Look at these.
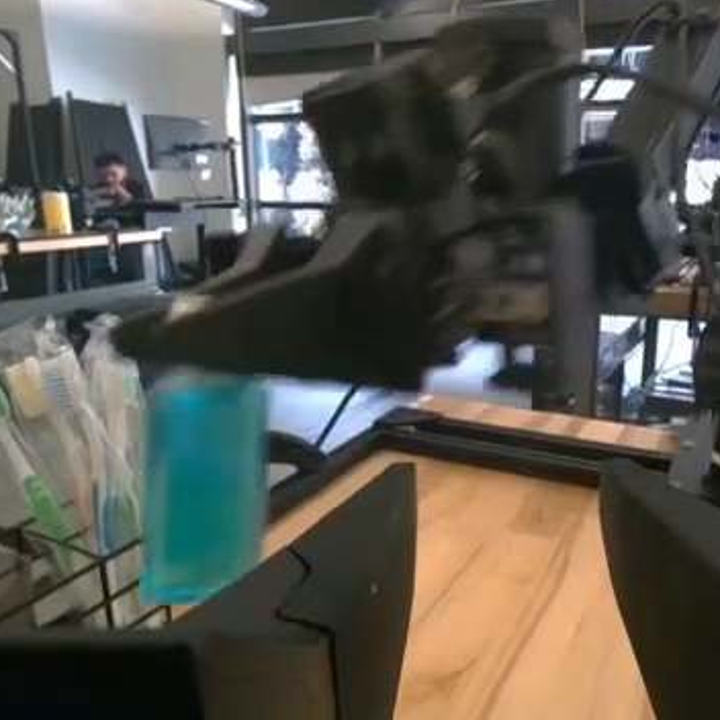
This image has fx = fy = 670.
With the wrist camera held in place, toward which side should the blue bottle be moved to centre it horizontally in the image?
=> Right
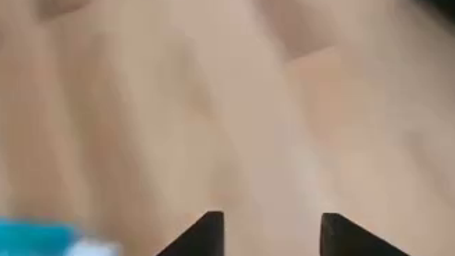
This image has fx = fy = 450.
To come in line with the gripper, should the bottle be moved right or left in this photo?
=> Right
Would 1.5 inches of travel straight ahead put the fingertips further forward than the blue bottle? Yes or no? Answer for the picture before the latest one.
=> No
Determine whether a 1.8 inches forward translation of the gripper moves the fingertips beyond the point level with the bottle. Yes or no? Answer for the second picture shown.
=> No
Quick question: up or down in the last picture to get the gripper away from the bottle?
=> Up
